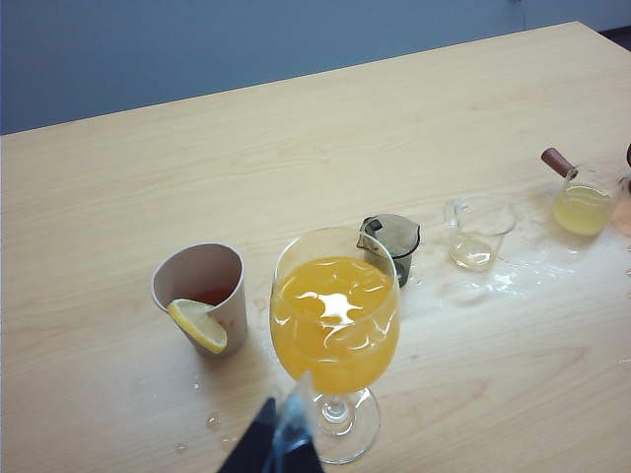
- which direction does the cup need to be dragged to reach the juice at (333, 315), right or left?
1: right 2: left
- 2: left
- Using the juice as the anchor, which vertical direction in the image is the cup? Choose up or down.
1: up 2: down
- 1: up
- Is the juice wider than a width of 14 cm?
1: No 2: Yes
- 1: No
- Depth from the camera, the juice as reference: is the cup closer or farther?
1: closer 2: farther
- 2: farther
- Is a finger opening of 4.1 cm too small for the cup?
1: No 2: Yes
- 2: Yes
